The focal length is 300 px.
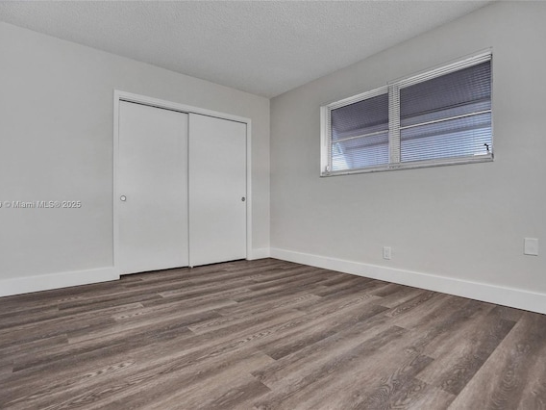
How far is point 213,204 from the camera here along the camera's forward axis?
406 cm

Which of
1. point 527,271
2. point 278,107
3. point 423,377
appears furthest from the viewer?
point 278,107

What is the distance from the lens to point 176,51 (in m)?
3.17

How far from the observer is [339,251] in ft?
11.9

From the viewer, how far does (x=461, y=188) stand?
2621 millimetres

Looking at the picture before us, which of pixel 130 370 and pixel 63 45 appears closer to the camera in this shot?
pixel 130 370

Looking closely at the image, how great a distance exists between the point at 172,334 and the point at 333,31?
114 inches

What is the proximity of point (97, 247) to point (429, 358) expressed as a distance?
3093 mm

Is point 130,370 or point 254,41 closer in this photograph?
point 130,370

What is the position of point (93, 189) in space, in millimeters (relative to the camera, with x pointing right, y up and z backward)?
(-1893, 168, -3073)

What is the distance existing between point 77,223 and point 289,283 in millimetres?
2251

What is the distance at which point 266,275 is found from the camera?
11.1ft

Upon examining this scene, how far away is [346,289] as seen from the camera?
9.27 ft

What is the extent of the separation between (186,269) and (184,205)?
32.3 inches

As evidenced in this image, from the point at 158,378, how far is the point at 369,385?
37.1 inches

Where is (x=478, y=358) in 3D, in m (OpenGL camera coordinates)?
(1.06, -0.79, -1.55)

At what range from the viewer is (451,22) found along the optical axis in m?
2.69

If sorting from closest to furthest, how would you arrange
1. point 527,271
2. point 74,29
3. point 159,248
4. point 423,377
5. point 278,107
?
point 423,377, point 527,271, point 74,29, point 159,248, point 278,107

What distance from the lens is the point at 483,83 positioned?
2.56 meters

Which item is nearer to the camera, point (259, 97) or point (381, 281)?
point (381, 281)

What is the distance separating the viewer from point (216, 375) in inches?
53.3

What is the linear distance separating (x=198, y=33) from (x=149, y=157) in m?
1.48

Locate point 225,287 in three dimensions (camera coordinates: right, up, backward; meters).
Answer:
(-0.47, -0.80, -2.89)
